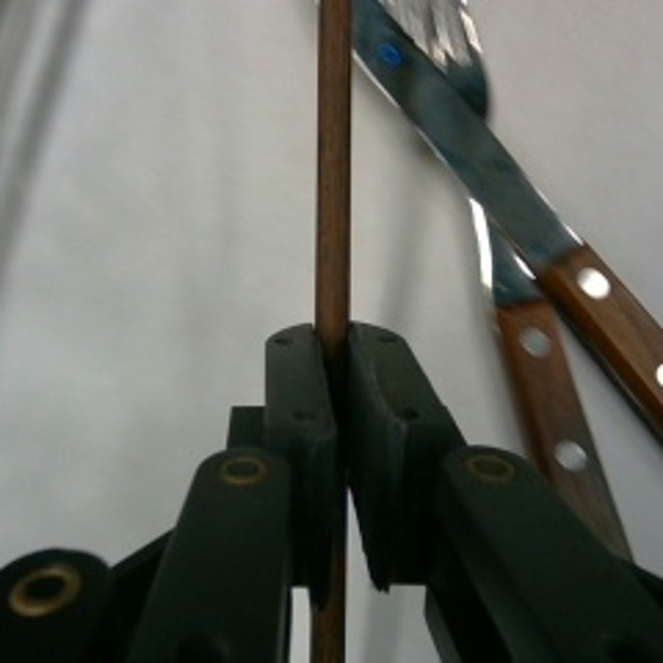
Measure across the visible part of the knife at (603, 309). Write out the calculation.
True size ≈ 1.4 cm
Edge pixels: (578, 331), (626, 289)
Size in pixels = sqrt((626 - 578)^2 + (331 - 289)^2) = 64 px
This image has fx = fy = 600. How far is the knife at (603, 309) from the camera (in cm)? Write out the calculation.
Distance = focal length * true size / size in pixels = 600 * 1.4 / 64 = 13.1 cm
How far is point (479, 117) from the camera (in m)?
0.148
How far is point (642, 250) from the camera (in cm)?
14.7
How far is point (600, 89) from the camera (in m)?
0.152
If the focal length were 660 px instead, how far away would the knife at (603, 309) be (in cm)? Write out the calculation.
Distance = focal length * true size / size in pixels = 660 * 1.4 / 64 = 14.4 cm
